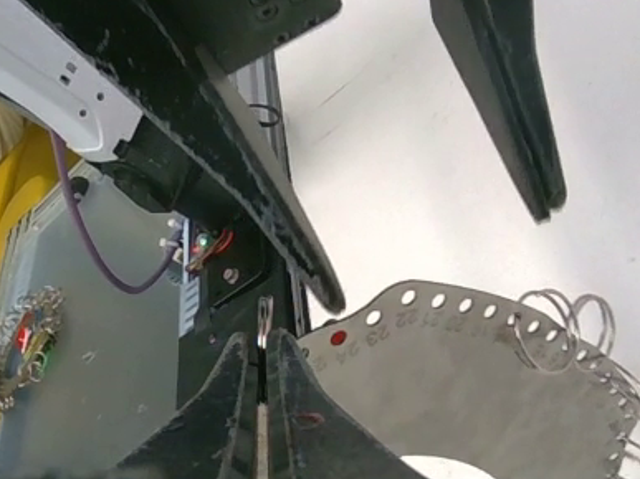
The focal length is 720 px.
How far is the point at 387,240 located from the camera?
19.89 inches

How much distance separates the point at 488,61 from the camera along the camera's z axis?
159 millimetres

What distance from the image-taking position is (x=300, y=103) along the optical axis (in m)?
0.673

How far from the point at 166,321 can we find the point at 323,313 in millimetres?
210

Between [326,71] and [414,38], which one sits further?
[326,71]

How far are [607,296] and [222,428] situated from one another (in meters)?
0.325

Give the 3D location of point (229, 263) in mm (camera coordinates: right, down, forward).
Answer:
(-81, 21, 620)

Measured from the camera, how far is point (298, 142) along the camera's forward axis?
2.105ft

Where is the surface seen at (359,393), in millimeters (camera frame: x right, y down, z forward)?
(10, 40, 182)

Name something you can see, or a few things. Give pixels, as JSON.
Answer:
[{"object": "keyring", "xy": [523, 334]}]

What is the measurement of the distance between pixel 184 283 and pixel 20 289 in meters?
0.415

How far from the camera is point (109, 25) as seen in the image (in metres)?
0.144

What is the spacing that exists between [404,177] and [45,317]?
20.38 inches

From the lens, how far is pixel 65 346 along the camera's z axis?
2.579 feet

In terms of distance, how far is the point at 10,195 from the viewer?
266.0 centimetres

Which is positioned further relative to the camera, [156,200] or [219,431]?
[156,200]

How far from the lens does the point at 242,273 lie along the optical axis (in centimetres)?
60.1

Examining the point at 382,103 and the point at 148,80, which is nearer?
the point at 148,80
